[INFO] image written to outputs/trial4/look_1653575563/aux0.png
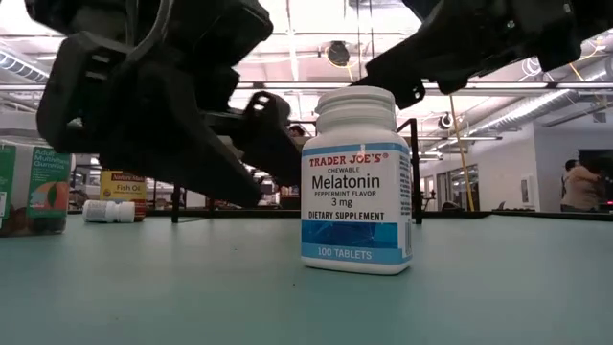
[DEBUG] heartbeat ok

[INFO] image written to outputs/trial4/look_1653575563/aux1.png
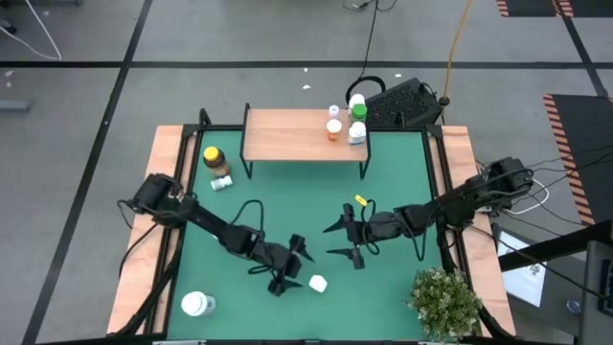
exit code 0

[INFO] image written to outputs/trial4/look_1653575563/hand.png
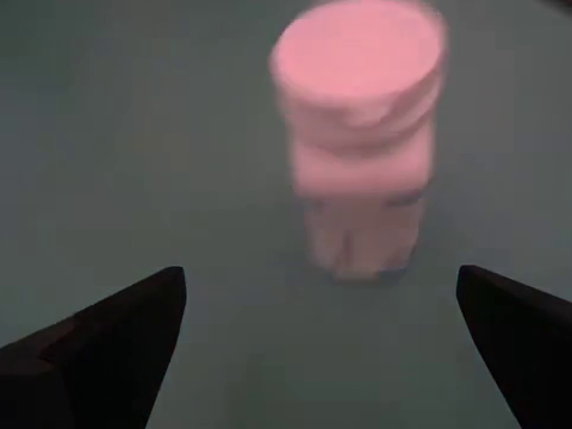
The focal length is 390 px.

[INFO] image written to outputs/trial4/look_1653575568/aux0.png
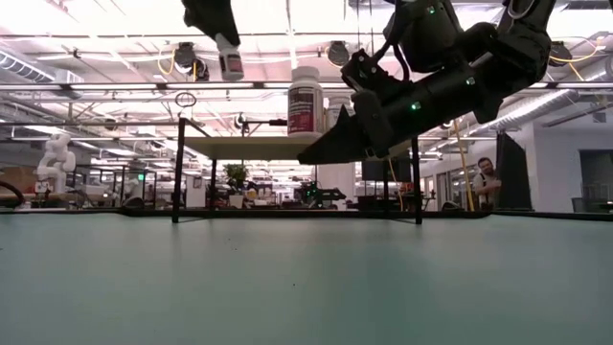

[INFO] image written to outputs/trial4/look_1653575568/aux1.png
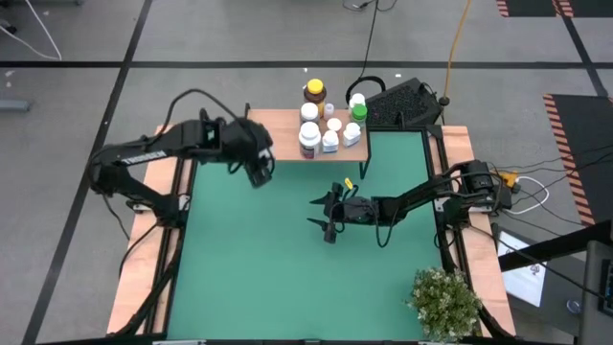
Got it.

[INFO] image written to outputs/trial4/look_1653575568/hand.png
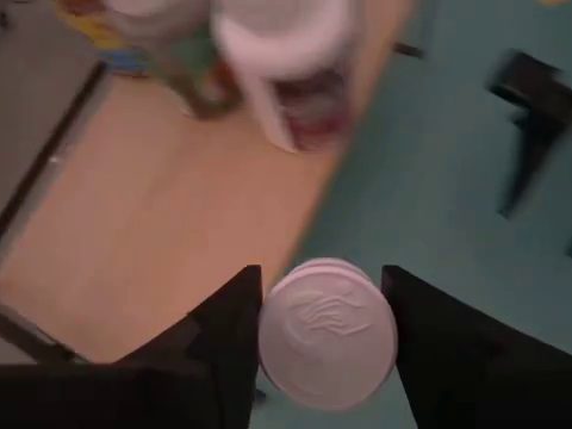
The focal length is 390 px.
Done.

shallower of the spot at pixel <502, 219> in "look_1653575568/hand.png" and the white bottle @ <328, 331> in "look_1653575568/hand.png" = white bottle @ <328, 331> in "look_1653575568/hand.png"
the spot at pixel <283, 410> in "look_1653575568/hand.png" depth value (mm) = 355
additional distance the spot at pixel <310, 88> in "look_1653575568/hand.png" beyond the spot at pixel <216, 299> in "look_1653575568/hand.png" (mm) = 104
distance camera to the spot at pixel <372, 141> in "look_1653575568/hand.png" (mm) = 413
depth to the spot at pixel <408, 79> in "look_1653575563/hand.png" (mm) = 84
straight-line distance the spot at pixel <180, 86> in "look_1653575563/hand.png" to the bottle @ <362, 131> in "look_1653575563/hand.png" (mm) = 166
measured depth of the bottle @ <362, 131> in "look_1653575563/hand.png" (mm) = 90
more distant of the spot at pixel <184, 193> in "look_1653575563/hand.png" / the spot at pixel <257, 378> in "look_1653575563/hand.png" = spot at pixel <184, 193> in "look_1653575563/hand.png"
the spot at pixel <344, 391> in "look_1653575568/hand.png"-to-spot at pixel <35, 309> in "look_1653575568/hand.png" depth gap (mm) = 189
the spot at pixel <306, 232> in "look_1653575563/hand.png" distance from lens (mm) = 161
